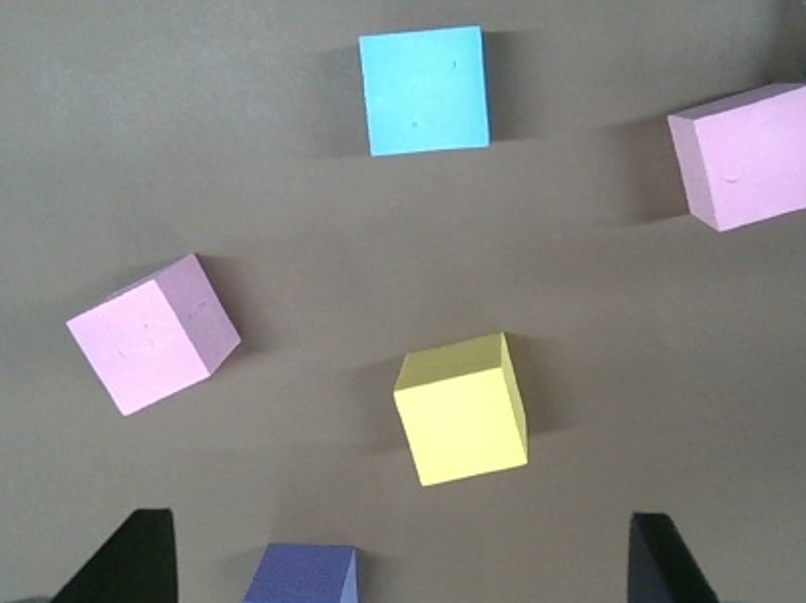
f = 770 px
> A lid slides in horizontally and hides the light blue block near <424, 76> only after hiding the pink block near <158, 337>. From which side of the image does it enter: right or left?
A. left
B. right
A. left
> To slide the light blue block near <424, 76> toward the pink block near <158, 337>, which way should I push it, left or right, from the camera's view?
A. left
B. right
A. left
